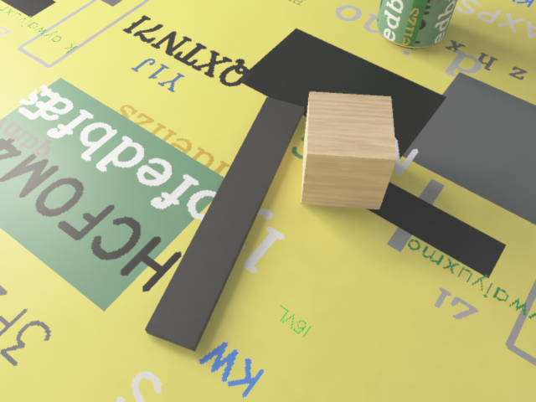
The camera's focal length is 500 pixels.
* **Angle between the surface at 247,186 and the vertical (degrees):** 90
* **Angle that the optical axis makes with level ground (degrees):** 55
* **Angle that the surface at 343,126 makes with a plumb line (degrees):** 90
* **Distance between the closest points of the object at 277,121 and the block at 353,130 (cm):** 0.9
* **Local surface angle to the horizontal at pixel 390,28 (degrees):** 90
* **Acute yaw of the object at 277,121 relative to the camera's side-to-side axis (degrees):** 70
